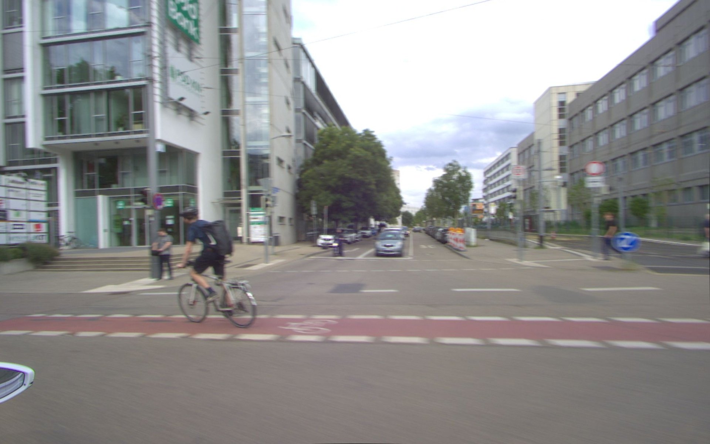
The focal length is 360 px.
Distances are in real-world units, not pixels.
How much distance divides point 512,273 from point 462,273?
1574 millimetres

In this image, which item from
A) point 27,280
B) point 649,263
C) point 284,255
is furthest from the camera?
point 284,255

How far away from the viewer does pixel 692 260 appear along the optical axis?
1351 cm

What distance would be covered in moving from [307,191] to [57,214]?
59.6 feet

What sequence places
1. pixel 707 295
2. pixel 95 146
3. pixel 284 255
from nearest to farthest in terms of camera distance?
pixel 707 295 < pixel 284 255 < pixel 95 146

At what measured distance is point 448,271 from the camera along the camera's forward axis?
1304cm

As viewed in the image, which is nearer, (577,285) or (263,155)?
(577,285)

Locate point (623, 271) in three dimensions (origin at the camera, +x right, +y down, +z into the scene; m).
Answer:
(8.07, 1.24, 10.92)

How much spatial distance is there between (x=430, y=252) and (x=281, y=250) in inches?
382

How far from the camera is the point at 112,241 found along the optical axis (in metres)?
25.8

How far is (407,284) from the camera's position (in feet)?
33.3

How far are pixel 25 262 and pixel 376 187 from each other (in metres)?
25.9

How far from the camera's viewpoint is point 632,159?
46.3 metres

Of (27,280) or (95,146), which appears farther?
(95,146)

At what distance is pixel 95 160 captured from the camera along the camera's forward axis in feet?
91.4

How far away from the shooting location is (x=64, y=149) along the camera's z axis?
82.8ft

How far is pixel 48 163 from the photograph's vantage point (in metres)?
26.4

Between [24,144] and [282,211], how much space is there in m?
20.1

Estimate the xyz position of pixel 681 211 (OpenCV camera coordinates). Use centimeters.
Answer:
(3397, -171, 3779)

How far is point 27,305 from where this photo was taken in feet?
28.5

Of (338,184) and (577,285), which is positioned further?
(338,184)

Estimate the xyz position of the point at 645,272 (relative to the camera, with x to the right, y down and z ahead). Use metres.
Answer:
(8.36, 1.22, 10.48)

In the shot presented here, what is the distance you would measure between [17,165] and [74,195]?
17.9 ft
